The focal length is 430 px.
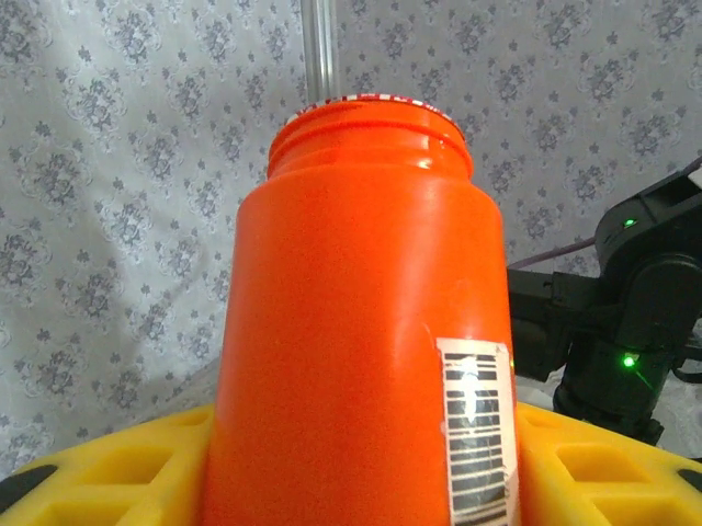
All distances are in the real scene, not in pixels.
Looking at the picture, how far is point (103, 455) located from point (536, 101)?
0.64 metres

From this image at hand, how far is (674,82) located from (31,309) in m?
0.74

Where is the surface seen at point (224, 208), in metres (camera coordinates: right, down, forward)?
(-0.187, -0.078, 0.610)

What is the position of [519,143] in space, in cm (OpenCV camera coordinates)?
(23.1, -17.1, 60.8)

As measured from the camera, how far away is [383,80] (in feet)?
2.23

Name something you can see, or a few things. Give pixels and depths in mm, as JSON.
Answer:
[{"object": "orange bottle", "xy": [362, 329], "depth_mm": 56}]

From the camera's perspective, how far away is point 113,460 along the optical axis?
0.07 m

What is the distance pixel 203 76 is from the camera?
1.789 feet

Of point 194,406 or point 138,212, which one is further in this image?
point 194,406

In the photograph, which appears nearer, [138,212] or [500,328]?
[500,328]

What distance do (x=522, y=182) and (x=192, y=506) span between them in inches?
25.26

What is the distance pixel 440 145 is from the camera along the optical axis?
78 mm

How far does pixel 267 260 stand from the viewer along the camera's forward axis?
0.212 ft

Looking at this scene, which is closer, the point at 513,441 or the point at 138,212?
the point at 513,441

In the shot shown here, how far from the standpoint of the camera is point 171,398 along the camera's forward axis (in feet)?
1.86

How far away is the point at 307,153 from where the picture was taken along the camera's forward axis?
0.07 metres

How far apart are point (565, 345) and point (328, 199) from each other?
266 millimetres

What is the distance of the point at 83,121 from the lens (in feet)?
1.42
